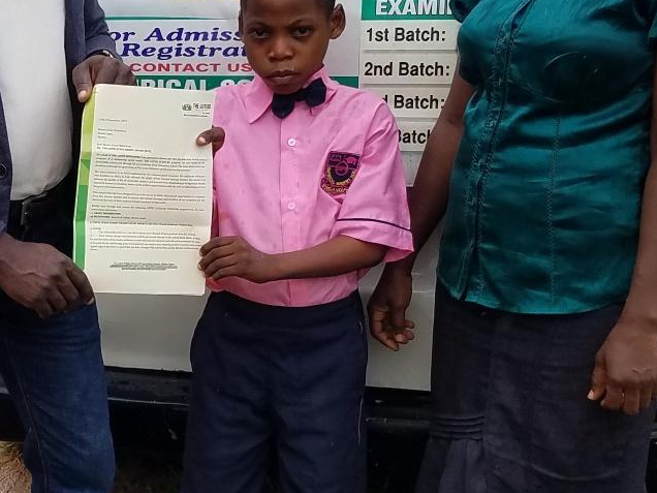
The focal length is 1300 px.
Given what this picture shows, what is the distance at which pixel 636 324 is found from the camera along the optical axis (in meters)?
2.14

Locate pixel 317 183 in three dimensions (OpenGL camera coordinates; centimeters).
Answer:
(-2, 11, -226)

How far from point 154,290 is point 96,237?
0.14 meters

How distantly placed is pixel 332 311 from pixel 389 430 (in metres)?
0.32

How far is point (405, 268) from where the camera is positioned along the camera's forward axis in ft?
7.84

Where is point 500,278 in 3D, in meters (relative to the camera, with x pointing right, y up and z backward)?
(0.27, -0.05, -2.21)

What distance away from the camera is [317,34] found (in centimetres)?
223

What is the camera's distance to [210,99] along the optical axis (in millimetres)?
2239

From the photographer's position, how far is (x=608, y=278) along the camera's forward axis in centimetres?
219

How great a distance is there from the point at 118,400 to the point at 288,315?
1.55 ft

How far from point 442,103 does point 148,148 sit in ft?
1.93

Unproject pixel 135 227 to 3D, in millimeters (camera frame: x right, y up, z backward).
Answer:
(-322, 30, -2167)

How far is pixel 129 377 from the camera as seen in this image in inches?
103

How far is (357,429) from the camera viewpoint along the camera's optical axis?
2431mm

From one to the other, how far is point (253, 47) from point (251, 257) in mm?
362

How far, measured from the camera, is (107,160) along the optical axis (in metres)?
2.13

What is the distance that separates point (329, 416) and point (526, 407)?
1.13 feet

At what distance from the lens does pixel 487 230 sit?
2.20m
